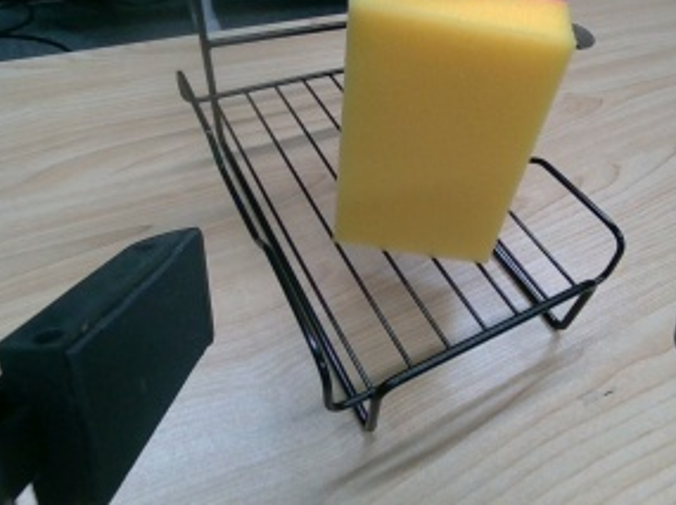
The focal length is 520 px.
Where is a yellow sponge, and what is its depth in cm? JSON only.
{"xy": [458, 41], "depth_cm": 15.4}
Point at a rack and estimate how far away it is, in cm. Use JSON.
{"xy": [392, 309], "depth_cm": 24.9}
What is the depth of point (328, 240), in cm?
27.2
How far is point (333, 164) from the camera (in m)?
0.311
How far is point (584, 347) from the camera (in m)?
0.249
